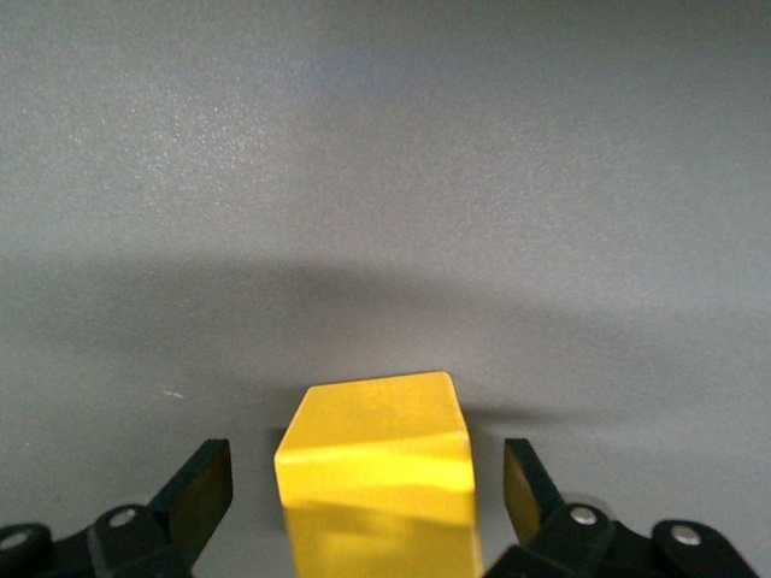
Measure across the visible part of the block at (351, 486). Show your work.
Actual size ~ 4.8 cm
Edges: (281, 495), (472, 472)
Size in pixels = sqrt((472 - 281)**2 + (495 - 472)**2) = 192 px
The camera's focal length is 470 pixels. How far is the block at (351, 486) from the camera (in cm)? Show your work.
Depth = focal length * actual size / size in pixels = 470 * 4.8 / 192 = 11.8 cm
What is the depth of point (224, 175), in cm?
15.1
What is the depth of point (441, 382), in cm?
14.9
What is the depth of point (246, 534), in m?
0.168
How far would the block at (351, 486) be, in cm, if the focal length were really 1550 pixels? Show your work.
Depth = focal length * actual size / size in pixels = 1550 * 4.8 / 192 = 38.8 cm
